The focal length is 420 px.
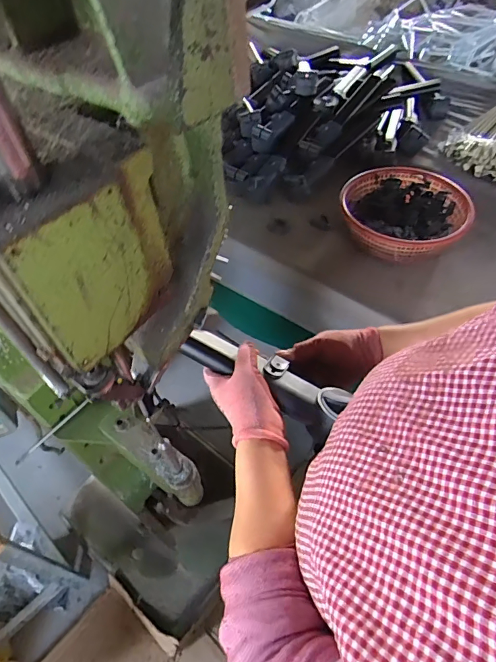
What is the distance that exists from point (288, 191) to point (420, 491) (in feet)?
3.38

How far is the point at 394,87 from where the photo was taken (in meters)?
1.42

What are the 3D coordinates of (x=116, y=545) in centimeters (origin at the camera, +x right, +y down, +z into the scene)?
(-39.4, 64.2, 125.8)

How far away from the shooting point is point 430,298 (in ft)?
3.17

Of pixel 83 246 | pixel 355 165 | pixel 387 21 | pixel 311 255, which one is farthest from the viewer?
pixel 387 21

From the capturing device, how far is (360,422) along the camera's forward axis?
1.091ft

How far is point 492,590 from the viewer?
0.19 metres

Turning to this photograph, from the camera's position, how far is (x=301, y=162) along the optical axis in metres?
1.26

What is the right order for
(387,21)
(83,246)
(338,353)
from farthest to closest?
(387,21), (338,353), (83,246)

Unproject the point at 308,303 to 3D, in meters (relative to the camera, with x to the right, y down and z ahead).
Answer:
(0.155, -0.069, 1.069)

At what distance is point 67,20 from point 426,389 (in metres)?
0.39

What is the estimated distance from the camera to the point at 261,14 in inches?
90.03

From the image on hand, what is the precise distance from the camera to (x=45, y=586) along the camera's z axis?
1146 mm

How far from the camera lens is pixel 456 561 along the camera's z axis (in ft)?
0.69

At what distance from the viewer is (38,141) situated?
27.8 centimetres

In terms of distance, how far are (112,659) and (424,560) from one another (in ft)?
4.38

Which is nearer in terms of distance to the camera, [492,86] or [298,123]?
[298,123]

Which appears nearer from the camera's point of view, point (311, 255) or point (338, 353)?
point (338, 353)

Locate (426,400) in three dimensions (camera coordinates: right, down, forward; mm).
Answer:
(127, 49, 299)

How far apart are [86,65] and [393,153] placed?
117.6 centimetres

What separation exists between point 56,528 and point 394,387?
1464mm

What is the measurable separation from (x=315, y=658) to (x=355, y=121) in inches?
55.58
